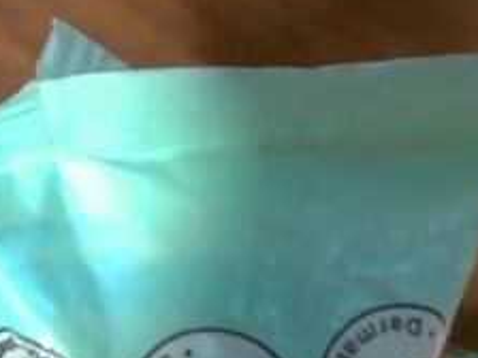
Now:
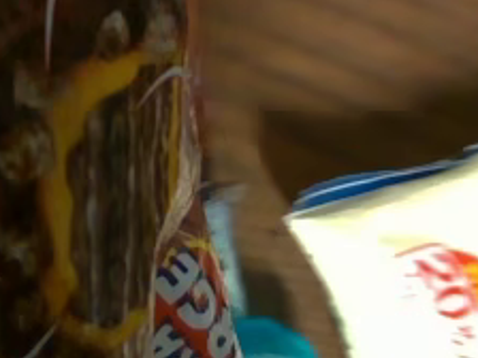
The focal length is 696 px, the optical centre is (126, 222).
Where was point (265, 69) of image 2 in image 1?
out of view
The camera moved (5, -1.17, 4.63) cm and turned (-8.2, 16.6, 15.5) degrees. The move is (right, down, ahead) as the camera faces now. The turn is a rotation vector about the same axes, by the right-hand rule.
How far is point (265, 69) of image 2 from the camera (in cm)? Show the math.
Match in image 1: out of view, so can't triangulate
Depth ≈ 22.3 cm
